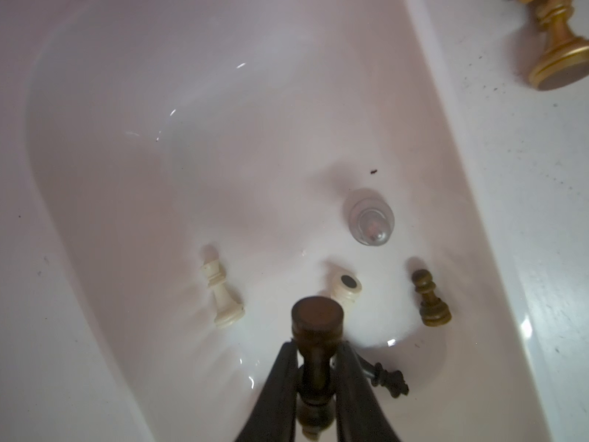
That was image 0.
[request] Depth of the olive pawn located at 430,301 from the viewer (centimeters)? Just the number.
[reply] 13.4
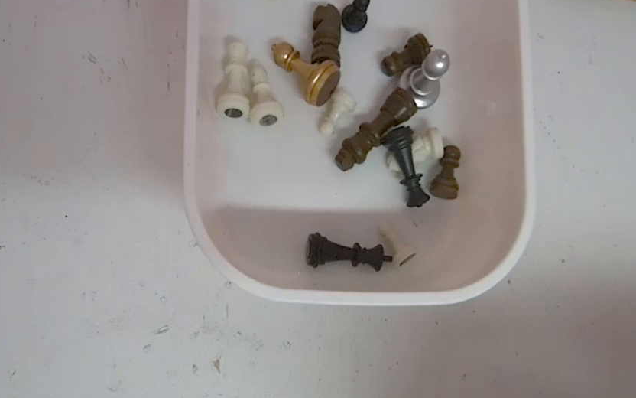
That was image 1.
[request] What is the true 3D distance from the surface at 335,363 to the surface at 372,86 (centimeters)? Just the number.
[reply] 15.4
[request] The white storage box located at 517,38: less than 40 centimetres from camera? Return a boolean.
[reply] True
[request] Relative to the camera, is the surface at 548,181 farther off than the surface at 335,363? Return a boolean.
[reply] True
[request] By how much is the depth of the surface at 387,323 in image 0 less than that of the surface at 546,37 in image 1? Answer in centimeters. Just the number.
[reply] 19.7
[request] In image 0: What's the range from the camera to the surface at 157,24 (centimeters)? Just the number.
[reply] 10.7
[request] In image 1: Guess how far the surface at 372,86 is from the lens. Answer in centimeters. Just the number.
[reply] 31.8
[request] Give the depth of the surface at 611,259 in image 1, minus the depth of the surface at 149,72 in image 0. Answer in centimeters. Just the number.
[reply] 19.5
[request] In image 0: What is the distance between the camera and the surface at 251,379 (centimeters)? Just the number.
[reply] 17.7
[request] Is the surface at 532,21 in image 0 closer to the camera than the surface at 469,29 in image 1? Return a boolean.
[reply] True
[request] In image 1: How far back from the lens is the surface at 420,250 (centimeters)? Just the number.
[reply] 30.2
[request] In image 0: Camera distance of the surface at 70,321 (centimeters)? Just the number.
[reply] 21.1
